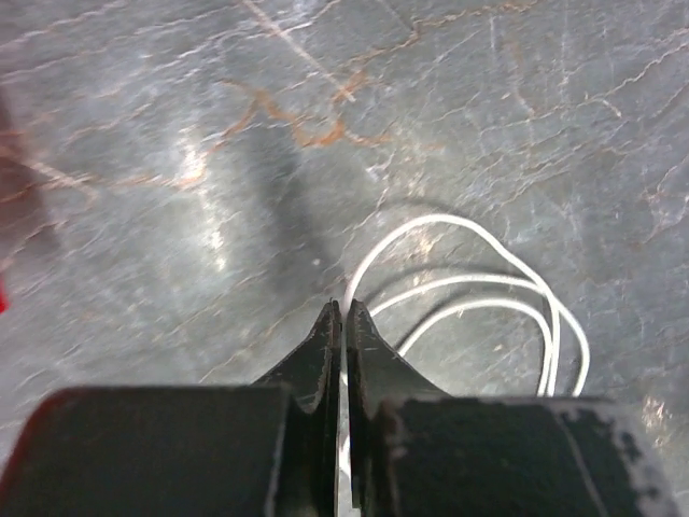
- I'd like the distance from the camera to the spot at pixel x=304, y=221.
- 5.9in.
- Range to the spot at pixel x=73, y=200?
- 5.4in.
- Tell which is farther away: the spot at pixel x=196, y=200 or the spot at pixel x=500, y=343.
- The spot at pixel x=500, y=343.
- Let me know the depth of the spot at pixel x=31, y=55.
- 4.7in.
